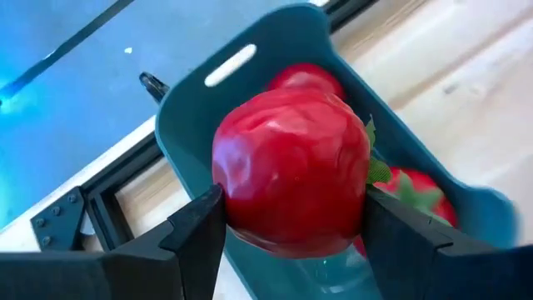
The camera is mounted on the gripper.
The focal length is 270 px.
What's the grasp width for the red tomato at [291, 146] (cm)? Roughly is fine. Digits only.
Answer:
5
